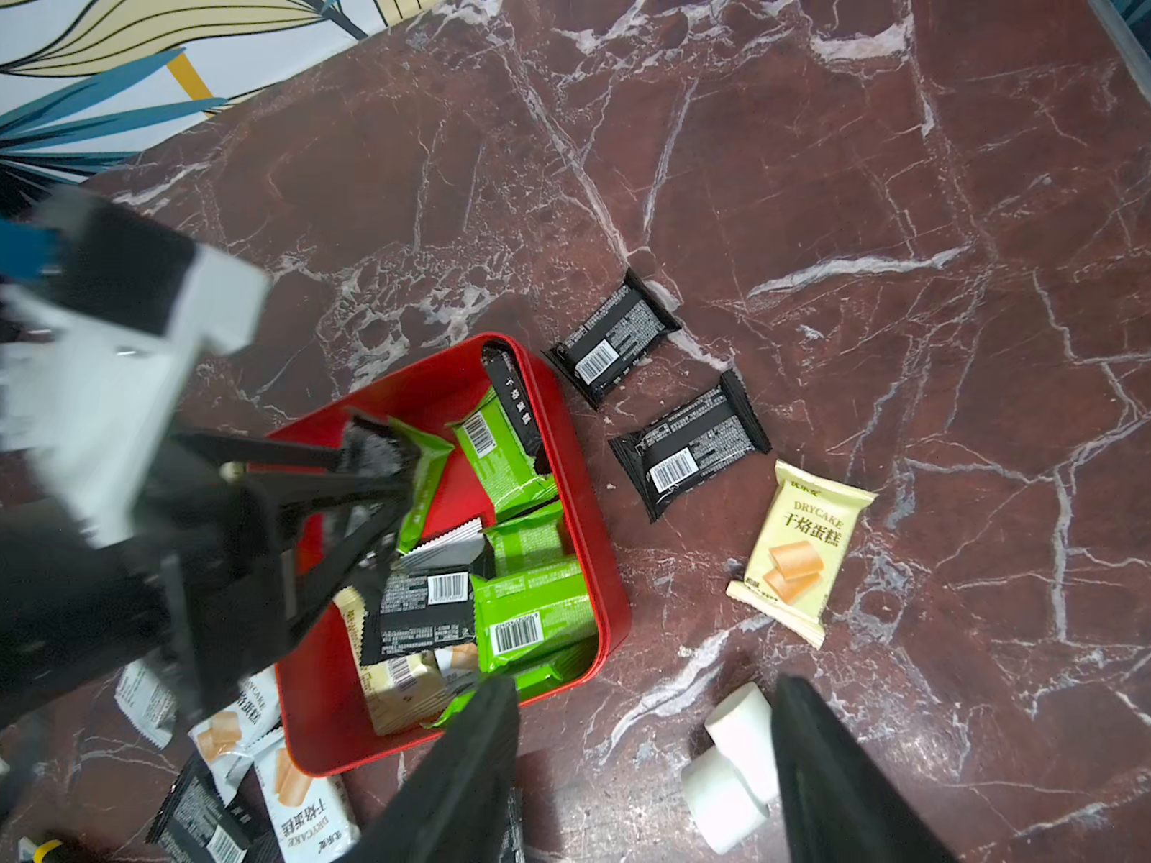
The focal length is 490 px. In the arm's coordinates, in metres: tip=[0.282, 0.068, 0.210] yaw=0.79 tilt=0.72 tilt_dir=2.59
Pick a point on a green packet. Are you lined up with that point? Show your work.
Green packet: at (488, 439)
Where the gripper would land if lowered vertically: (709, 601)
Offset right in the picture ≈ -0.137 m
Offset up in the picture ≈ 0.090 m
Picture right, in the arm's axes = (cos(yaw), sin(yaw)) = (cos(0.79), sin(0.79)) = (0.704, 0.710)
Picture up, in the arm's axes = (-sin(yaw), cos(yaw)) = (-0.710, 0.704)
Move = offset right × picture right + offset up × picture up = -0.137 × (0.704, 0.710) + 0.090 × (-0.710, 0.704) = (-0.160, -0.034) m
Goal = tip + move = (0.282, 0.068) + (-0.160, -0.034) = (0.122, 0.034) m
Distance to move = √((-0.160)² + (-0.034)²) = 0.164 m
Lined up (within 0.02 m)? 0.164 ≥ 0.02, so no
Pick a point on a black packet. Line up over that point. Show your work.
Black packet: at (689, 444)
Where the gripper would land if lowered vertically: (709, 601)
Offset right in the picture ≈ -0.009 m
Offset up in the picture ≈ 0.084 m
Picture right, in the arm's axes = (cos(yaw), sin(yaw)) = (cos(0.79), sin(0.79)) = (0.704, 0.710)
Picture up, in the arm's axes = (-sin(yaw), cos(yaw)) = (-0.710, 0.704)
Move = offset right × picture right + offset up × picture up = -0.009 × (0.704, 0.710) + 0.084 × (-0.710, 0.704) = (-0.066, 0.053) m
Goal = tip + move = (0.282, 0.068) + (-0.066, 0.053) = (0.216, 0.121) m
Distance to move = √((-0.066)² + 0.053²) = 0.085 m
Lined up before moving (within 0.02 m)? 0.085 ≥ 0.02, so no
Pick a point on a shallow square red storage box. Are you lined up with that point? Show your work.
Shallow square red storage box: at (431, 393)
Where the gripper would land if lowered vertically: (709, 601)
Offset right in the picture ≈ -0.178 m
Offset up in the picture ≈ 0.119 m
Picture right, in the arm's axes = (cos(yaw), sin(yaw)) = (cos(0.79), sin(0.79)) = (0.704, 0.710)
Picture up, in the arm's axes = (-sin(yaw), cos(yaw)) = (-0.710, 0.704)
Move = offset right × picture right + offset up × picture up = -0.178 × (0.704, 0.710) + 0.119 × (-0.710, 0.704) = (-0.210, -0.043) m
Goal = tip + move = (0.282, 0.068) + (-0.210, -0.043) = (0.072, 0.025) m
Distance to move = √((-0.210)² + (-0.043)²) = 0.214 m
Lined up (within 0.02 m)? 0.214 ≥ 0.02, so no
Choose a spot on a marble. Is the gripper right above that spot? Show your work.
Marble: at (895, 190)
Where the gripper would land if lowered vertically: (709, 601)
Offset right in the picture ≈ 0.122 m
Offset up in the picture ≈ 0.235 m
Picture right, in the arm's axes = (cos(yaw), sin(yaw)) = (cos(0.79), sin(0.79)) = (0.704, 0.710)
Picture up, in the arm's axes = (-sin(yaw), cos(yaw)) = (-0.710, 0.704)
Move = offset right × picture right + offset up × picture up = 0.122 × (0.704, 0.710) + 0.235 × (-0.710, 0.704) = (-0.081, 0.252) m
Goal = tip + move = (0.282, 0.068) + (-0.081, 0.252) = (0.201, 0.320) m
Distance to move = √((-0.081)² + 0.252²) = 0.265 m
Lined up (within 0.02 m)? 0.265 ≥ 0.02, so no
